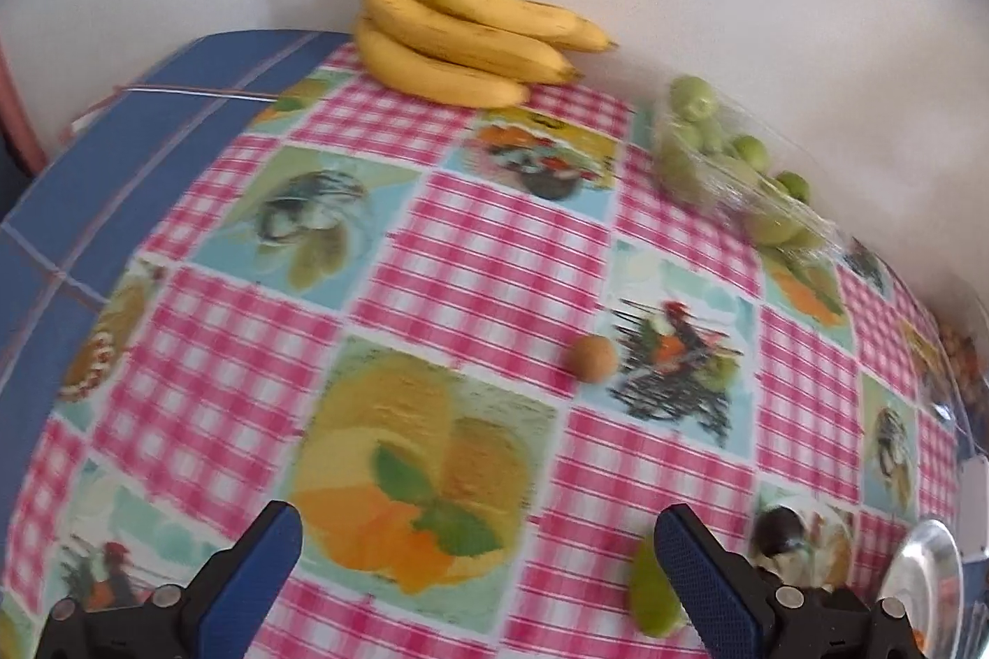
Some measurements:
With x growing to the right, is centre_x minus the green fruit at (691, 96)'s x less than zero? Yes.
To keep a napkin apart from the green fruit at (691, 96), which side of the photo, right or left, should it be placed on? Left.
